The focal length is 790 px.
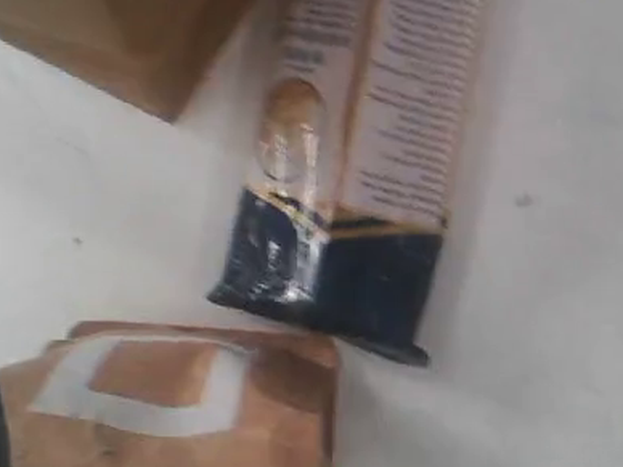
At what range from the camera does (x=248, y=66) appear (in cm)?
36.5

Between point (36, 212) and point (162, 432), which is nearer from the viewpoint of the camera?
point (162, 432)

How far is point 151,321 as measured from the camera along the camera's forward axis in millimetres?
363

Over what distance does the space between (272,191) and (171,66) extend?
6.7 centimetres

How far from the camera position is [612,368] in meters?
0.357

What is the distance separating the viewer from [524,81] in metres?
0.362

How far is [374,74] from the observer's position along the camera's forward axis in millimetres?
335

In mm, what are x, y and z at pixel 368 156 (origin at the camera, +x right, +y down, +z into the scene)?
(24, -33, 333)

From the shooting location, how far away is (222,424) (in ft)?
0.774

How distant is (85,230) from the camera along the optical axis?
0.367m

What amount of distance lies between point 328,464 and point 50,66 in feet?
0.731

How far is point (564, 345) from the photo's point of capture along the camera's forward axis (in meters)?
0.358

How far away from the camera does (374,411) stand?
1.179 ft

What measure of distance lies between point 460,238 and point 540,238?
36mm

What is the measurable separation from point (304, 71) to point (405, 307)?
0.358 feet

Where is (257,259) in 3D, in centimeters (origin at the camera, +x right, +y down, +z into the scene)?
(-2.3, 1.1, 33.9)

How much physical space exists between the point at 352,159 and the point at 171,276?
10.1cm

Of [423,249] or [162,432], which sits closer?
[162,432]

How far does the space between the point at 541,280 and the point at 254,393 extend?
0.164m

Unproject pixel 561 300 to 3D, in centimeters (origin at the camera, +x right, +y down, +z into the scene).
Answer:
(11.2, 3.0, 35.9)

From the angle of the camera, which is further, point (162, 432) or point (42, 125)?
point (42, 125)
